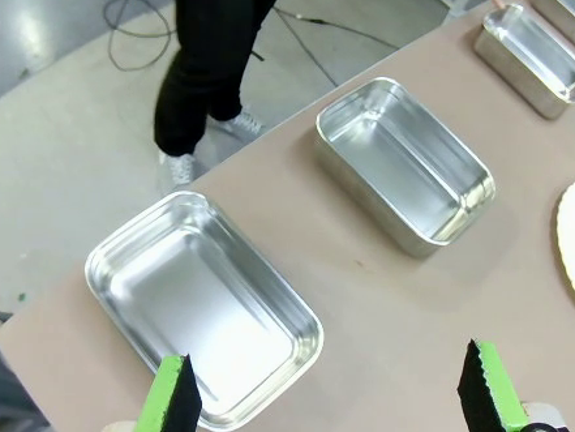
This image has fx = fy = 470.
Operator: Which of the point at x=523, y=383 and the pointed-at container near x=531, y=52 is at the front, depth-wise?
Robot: the point at x=523, y=383
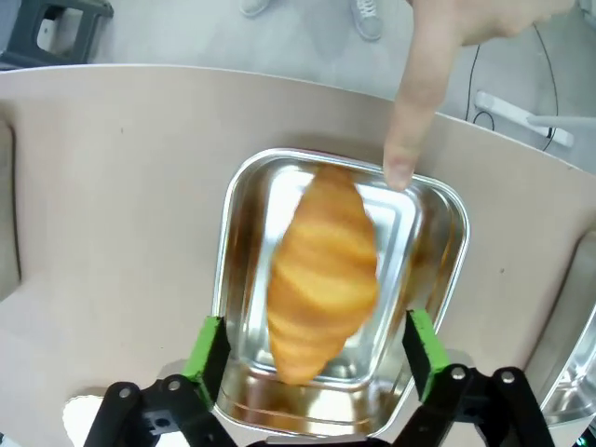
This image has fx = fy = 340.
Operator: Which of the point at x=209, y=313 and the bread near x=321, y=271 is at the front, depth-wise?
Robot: the bread near x=321, y=271
